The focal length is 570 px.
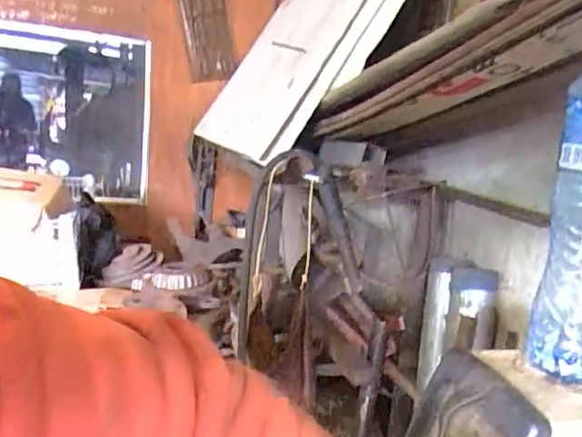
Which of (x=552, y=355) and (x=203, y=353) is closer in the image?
(x=203, y=353)

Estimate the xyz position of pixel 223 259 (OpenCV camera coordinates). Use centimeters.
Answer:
(-20.2, 12.3, 173.6)

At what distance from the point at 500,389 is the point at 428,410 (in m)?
0.10

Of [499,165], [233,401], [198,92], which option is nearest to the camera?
[233,401]

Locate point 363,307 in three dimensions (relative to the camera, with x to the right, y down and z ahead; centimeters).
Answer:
(16.9, 20.8, 132.2)

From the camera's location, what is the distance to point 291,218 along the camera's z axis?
113.1 cm

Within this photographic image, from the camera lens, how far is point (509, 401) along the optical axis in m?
0.40

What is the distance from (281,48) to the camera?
1.16m

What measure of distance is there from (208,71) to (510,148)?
112.6cm

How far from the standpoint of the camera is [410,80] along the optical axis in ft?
2.47

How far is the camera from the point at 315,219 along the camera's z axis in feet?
3.21

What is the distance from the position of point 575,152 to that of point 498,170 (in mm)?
643

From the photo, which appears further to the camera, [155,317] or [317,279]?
[317,279]

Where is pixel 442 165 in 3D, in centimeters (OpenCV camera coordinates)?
(31.4, -11.1, 116.6)

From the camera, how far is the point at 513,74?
2.126ft

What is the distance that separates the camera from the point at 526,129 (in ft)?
3.11

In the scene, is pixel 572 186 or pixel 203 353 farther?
pixel 572 186

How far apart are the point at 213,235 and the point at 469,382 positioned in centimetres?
142.9

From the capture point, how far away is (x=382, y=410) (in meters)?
1.18

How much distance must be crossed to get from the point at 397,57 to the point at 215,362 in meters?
0.63

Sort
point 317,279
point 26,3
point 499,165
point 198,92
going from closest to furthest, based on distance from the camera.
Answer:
point 499,165 < point 317,279 < point 26,3 < point 198,92

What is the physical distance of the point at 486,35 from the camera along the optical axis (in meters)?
0.56

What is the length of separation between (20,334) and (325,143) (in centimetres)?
97.0
